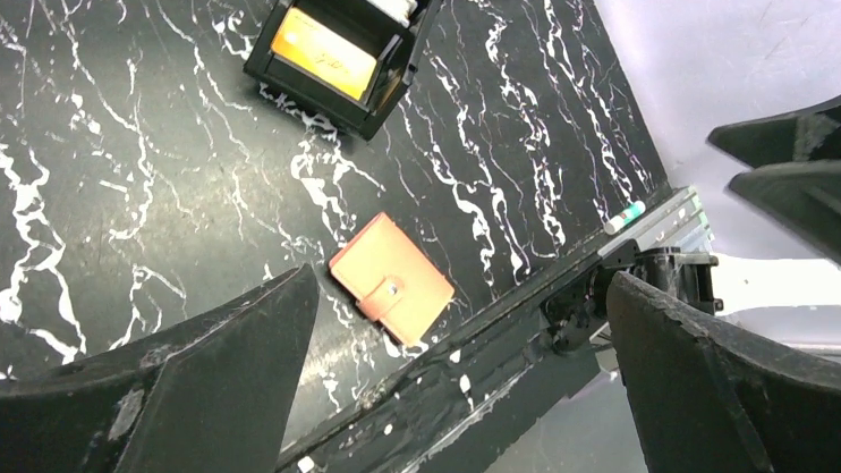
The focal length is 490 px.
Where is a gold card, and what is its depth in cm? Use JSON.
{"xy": [306, 42], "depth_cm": 43.3}
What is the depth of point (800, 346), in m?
0.660
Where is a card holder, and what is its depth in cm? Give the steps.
Pixel: (383, 269)
Endpoints: (351, 240), (433, 323)
Span in pixels = √((433 − 351)² + (323 − 240)²) = 117 px
Real span ≈ 10.9 cm
Distance from the camera = focal length × real span / span in pixels = 490 × 10.9 / 117 = 45.6 cm
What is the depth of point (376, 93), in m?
0.456
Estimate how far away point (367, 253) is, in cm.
44.0
